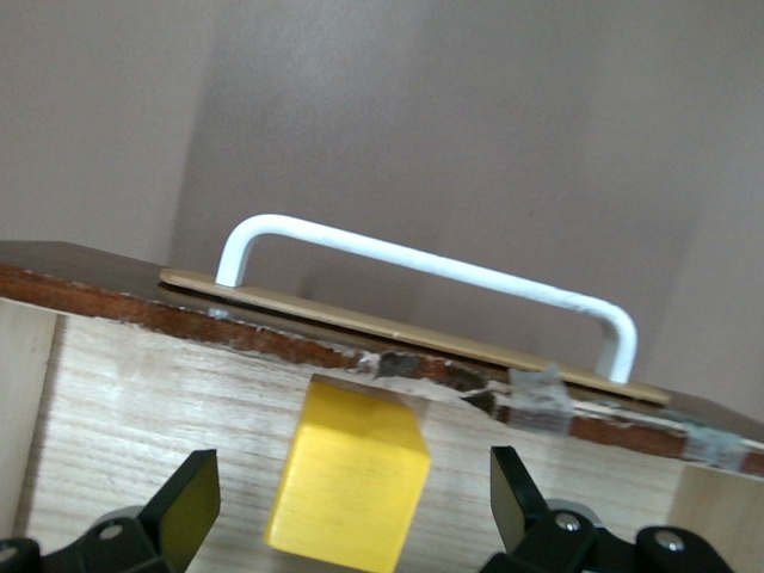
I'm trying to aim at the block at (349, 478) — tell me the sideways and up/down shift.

2 millimetres to the left and 6 millimetres down

